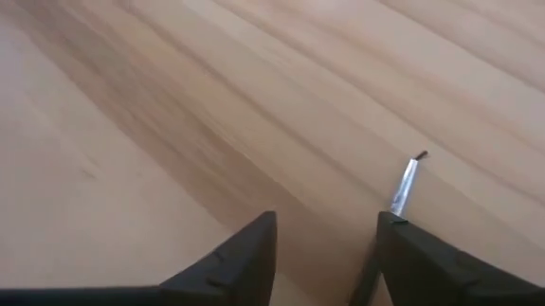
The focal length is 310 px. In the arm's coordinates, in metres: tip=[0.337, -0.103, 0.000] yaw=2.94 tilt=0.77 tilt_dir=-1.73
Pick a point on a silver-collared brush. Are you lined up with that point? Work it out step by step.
Silver-collared brush: at (406, 185)
Where the gripper would land if it went straight down: (328, 233)
Offset right in the image ≈ 0.034 m
Offset up in the image ≈ 0.020 m
Image right, in the arm's axes = (cos(yaw), sin(yaw)) = (cos(2.94), sin(2.94)) = (-0.980, 0.200)
Image up, in the arm's axes = (-sin(yaw), cos(yaw)) = (-0.200, -0.980)
Move = offset right × image right + offset up × image up = 0.034 × (-0.980, 0.200) + 0.020 × (-0.200, -0.980) = (-0.037, -0.013) m
New position = tip + move = (0.337, -0.103) + (-0.037, -0.013) = (0.300, -0.116) m
Length of the move = √((-0.037)² + (-0.013)²) = 0.039 m
Lined up (within 0.02 m)? 0.039 ≥ 0.02, so no
